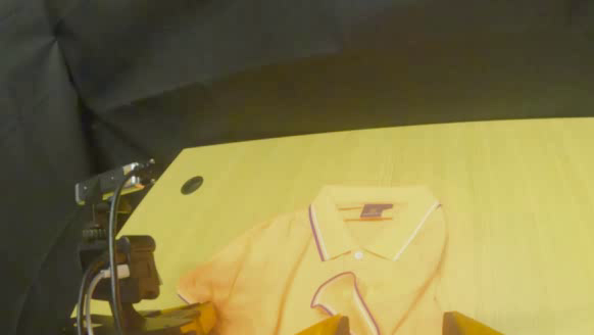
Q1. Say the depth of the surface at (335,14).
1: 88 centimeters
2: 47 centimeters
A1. 2

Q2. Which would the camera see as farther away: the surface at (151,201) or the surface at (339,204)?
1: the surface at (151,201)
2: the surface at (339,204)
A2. 1

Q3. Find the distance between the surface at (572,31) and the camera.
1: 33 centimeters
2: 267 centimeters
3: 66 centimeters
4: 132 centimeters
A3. 1

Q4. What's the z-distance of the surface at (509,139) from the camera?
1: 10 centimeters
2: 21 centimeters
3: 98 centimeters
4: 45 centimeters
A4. 4

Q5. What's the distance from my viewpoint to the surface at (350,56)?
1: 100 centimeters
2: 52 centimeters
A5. 2

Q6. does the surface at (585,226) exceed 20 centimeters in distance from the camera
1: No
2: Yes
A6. 2

